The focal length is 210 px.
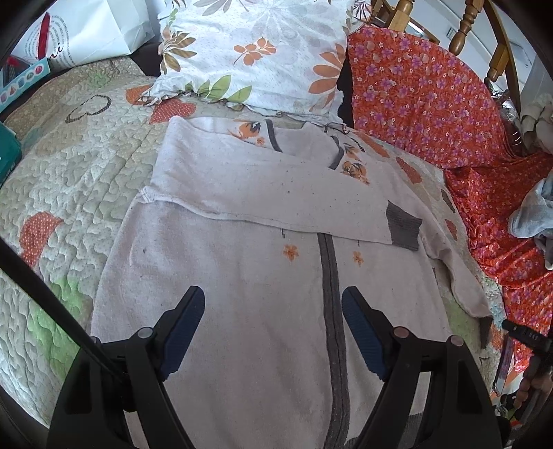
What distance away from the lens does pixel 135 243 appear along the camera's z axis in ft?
0.570

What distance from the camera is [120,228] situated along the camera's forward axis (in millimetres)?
174

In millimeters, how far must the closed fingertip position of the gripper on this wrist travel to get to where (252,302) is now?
60

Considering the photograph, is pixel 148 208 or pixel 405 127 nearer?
pixel 148 208

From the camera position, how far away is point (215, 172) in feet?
0.830

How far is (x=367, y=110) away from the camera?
0.471 m

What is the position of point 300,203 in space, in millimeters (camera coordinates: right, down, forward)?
(33, -35, 257)

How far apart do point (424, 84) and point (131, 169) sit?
0.685 metres

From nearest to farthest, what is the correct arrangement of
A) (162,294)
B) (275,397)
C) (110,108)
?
(275,397), (162,294), (110,108)

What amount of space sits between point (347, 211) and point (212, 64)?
374 millimetres

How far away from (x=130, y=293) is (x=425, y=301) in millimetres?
357

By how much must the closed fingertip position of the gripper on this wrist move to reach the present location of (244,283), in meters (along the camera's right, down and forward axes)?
(-0.026, 0.012, 0.058)

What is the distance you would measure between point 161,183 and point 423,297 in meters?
0.371

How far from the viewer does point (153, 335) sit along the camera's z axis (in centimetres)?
6.5

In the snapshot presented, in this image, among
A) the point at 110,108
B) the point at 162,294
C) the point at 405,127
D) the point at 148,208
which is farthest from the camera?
the point at 405,127

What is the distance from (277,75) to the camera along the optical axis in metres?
0.328

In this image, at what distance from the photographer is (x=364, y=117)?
1.616 feet

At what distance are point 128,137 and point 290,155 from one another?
0.259m

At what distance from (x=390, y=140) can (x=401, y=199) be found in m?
0.311

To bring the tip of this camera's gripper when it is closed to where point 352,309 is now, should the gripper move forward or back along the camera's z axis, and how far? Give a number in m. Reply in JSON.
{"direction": "back", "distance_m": 0.036}

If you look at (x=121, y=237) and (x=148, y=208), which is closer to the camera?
(x=121, y=237)

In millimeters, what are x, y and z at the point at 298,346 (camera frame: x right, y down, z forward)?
(22, 100, 165)

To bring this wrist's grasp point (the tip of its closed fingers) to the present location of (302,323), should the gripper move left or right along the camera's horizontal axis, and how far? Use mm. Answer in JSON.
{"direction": "right", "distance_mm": 27}

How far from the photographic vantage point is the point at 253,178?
0.263 m

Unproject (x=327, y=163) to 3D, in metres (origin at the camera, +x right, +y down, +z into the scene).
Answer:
(0.088, -0.111, 0.326)

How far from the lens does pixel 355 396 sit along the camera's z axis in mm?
142

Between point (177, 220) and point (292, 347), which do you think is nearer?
point (292, 347)
